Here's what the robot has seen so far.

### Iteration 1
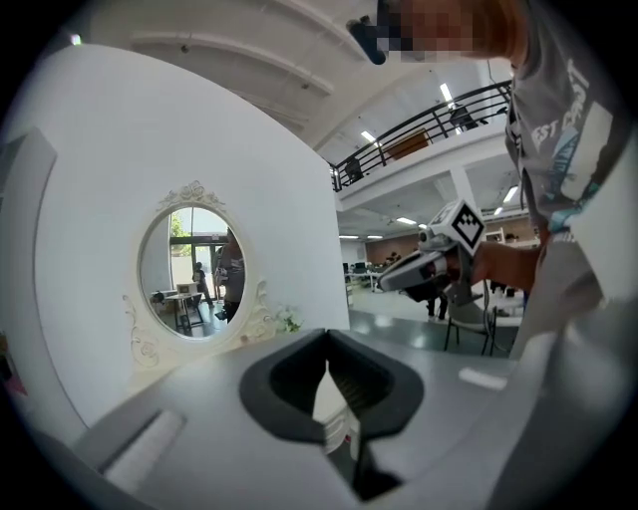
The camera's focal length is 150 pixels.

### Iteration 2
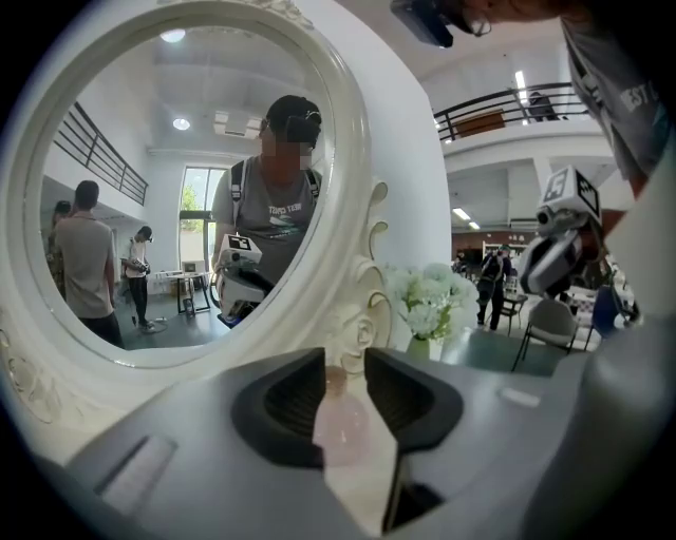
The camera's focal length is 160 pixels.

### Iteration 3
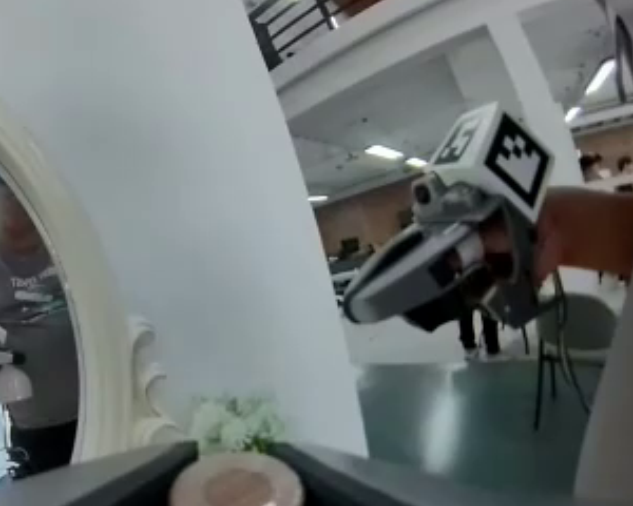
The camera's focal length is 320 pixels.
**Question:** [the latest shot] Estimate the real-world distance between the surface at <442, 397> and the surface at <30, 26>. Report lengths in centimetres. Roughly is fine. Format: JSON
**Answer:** {"result_cm": 279}

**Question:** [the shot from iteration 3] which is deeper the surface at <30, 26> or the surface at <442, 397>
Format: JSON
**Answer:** {"result": "surface at <442, 397>"}

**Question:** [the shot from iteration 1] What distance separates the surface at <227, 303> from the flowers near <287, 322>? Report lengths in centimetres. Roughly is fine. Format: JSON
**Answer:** {"result_cm": 28}

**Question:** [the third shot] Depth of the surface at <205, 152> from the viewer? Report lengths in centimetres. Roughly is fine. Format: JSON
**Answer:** {"result_cm": 59}

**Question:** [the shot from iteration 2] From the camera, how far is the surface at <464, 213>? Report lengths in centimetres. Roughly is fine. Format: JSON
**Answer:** {"result_cm": 349}

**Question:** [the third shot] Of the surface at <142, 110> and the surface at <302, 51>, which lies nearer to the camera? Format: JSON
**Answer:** {"result": "surface at <142, 110>"}

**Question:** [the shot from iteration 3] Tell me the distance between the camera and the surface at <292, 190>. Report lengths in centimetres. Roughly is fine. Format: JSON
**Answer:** {"result_cm": 84}

